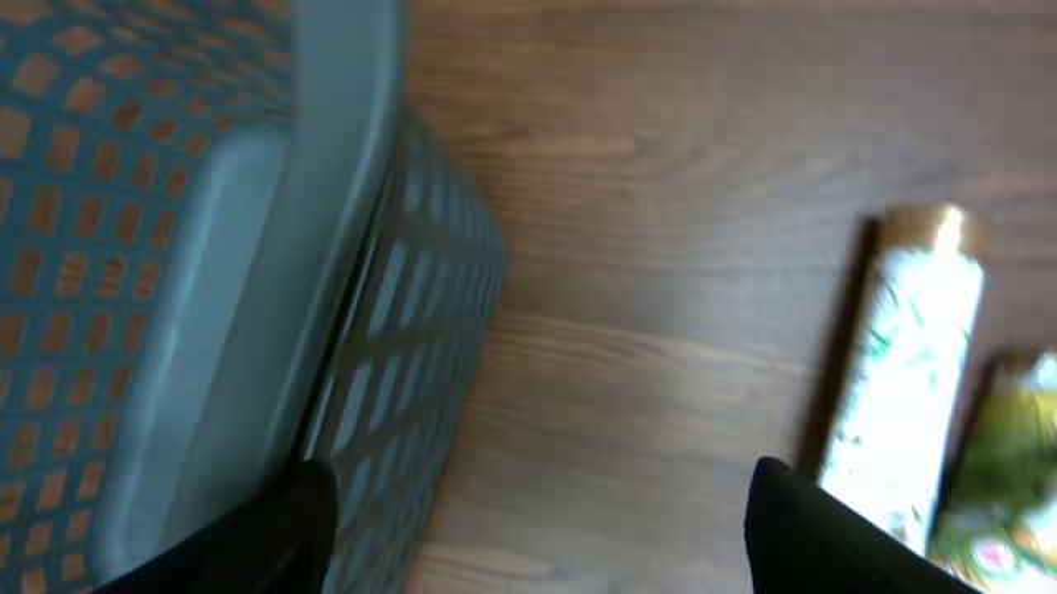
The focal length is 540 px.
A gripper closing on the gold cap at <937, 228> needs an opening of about 0.025 m.
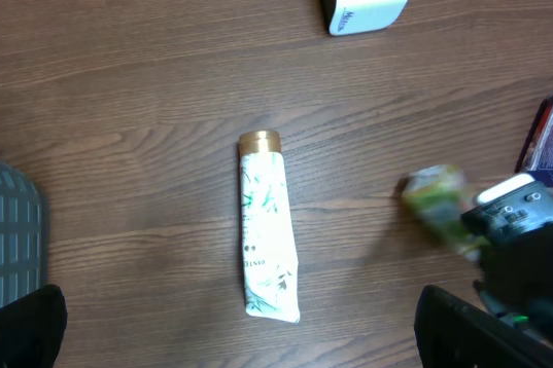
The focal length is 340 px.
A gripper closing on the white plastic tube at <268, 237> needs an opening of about 0.053 m.
